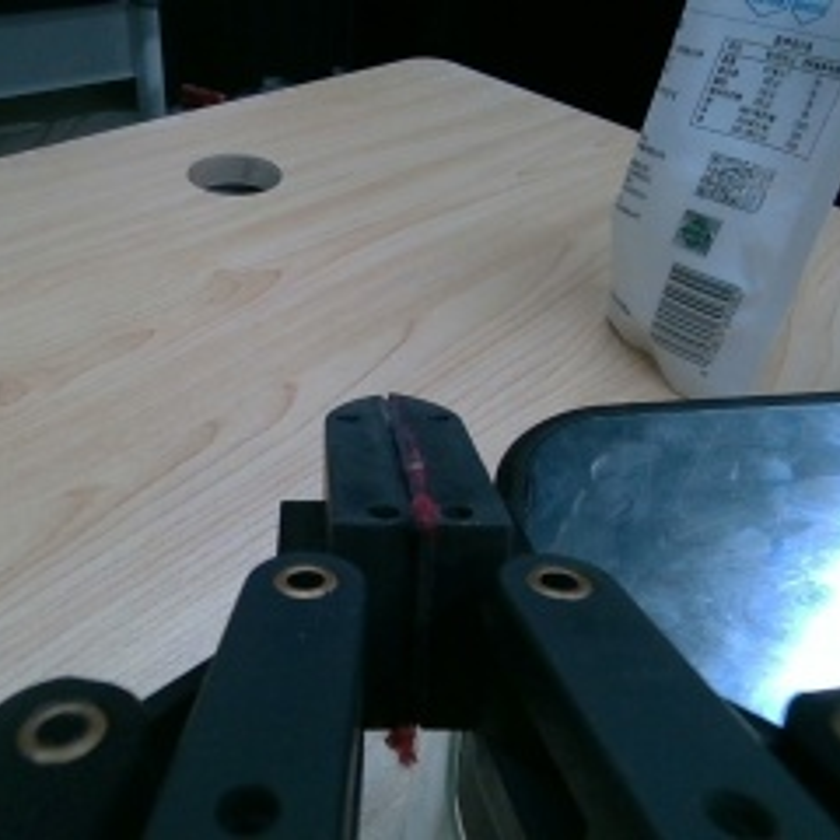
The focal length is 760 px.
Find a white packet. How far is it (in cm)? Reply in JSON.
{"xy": [778, 61], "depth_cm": 22.8}
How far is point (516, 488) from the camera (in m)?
0.100
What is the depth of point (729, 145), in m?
0.244
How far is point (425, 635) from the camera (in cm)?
7.9
